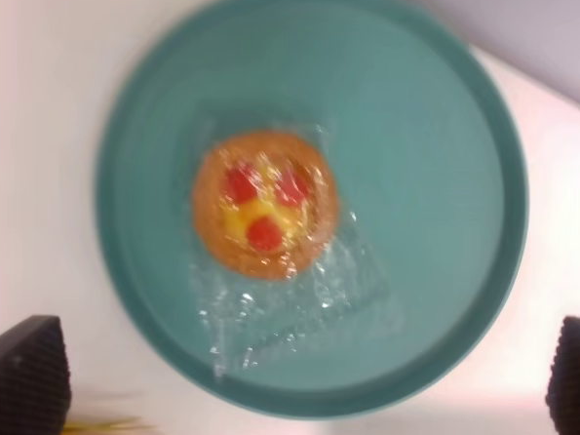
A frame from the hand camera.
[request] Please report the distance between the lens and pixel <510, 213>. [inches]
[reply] 11.9in
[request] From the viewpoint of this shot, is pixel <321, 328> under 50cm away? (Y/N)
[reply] Y
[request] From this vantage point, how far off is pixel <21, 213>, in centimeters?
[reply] 31.4cm
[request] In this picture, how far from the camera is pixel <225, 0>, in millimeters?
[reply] 310mm
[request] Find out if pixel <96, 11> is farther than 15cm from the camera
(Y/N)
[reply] Y
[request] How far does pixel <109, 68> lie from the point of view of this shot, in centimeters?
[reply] 31.7cm
